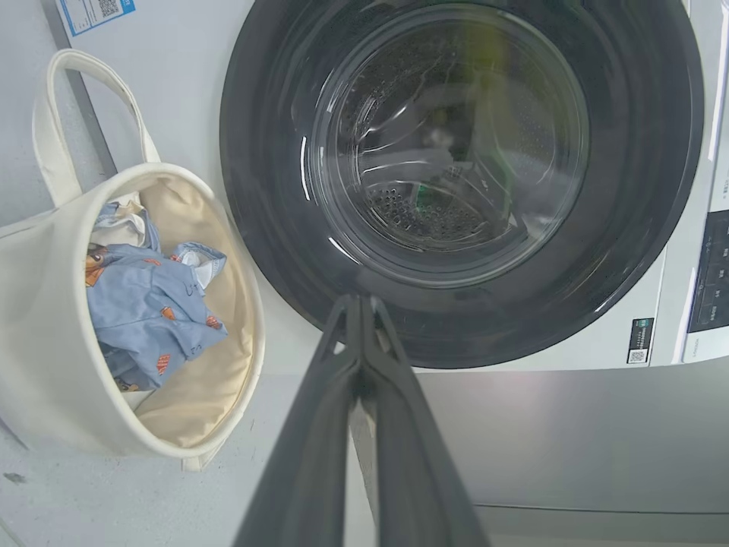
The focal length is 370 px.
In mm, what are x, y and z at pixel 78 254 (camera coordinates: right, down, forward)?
(-220, -15, 282)

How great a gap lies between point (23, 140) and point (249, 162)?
0.288 meters

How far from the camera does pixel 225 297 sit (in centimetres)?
53.1

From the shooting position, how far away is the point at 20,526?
0.400m

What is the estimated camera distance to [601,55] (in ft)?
1.101

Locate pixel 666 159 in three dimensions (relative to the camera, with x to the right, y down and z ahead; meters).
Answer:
(0.284, -0.107, 0.335)

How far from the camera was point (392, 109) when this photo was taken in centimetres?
42.9

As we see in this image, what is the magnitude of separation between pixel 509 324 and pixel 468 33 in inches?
12.40

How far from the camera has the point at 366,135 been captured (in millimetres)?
444

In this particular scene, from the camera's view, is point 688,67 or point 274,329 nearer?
point 688,67

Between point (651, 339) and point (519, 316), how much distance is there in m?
0.193

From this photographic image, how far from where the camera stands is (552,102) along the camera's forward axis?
15.03 inches

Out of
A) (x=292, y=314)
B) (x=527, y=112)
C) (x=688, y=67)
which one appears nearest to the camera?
(x=688, y=67)

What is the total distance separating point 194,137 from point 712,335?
699 millimetres

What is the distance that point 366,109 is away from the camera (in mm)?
430

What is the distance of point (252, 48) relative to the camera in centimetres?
37.6

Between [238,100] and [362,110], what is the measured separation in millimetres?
139

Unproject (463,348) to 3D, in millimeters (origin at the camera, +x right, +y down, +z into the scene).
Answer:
(114, 88, 434)

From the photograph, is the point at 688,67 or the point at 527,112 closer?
the point at 688,67

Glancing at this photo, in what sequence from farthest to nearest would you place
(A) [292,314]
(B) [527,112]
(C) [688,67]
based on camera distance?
(A) [292,314], (B) [527,112], (C) [688,67]

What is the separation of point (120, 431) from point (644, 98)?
1.871 ft

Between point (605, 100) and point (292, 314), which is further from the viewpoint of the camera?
point (292, 314)

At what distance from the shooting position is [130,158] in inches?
19.71
